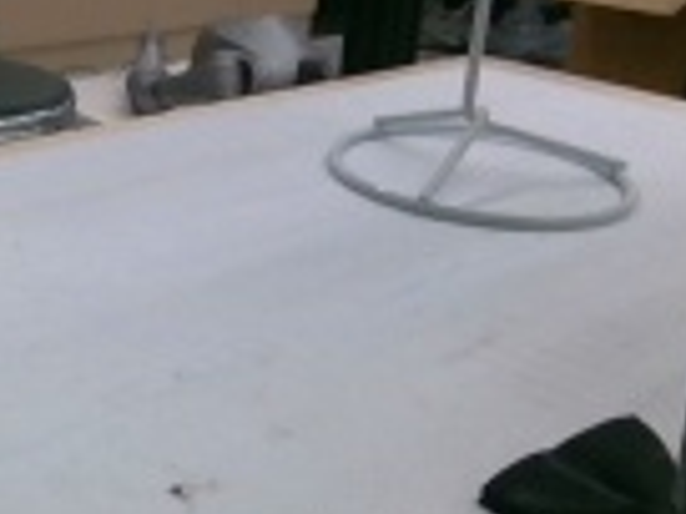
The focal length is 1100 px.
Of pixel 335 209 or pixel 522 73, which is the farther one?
pixel 522 73

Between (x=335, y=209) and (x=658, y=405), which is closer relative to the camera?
(x=658, y=405)

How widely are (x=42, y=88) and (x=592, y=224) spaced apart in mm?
1080

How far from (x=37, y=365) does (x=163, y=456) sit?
0.189 feet

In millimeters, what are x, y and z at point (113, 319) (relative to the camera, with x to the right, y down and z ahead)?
(-74, 20, 347)

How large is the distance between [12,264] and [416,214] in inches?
6.94

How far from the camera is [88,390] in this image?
30.4 cm

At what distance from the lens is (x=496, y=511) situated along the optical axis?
10.90 inches

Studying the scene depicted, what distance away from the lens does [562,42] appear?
3.559 metres

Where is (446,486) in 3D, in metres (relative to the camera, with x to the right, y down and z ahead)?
(0.025, 0.058, 0.286)

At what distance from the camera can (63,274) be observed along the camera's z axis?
0.375 metres

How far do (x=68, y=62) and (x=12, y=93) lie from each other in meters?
1.709

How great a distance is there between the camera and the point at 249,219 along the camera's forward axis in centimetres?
44.4

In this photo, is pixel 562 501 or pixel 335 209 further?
pixel 335 209

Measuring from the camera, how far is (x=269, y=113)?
59.6cm

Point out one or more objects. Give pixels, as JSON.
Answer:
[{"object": "tie", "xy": [612, 501]}]

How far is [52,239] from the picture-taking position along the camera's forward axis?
402mm

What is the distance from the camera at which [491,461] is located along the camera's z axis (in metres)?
0.300
